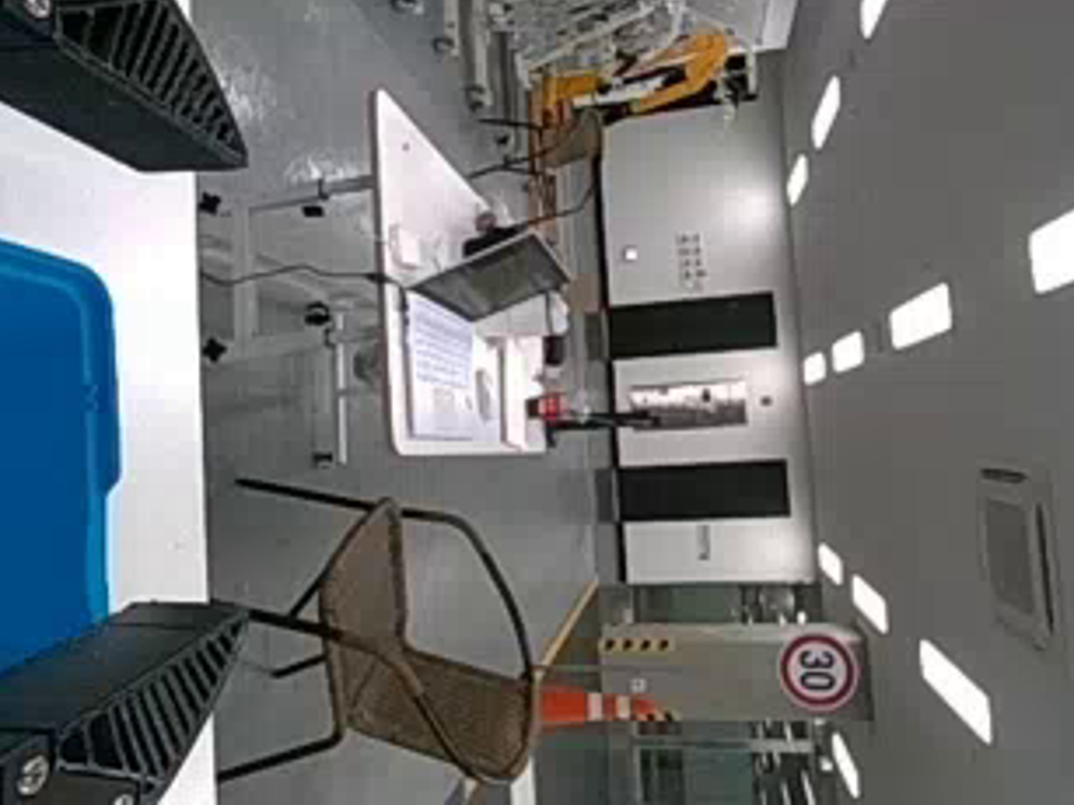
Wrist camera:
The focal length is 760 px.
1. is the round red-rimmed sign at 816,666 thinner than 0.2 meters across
No.
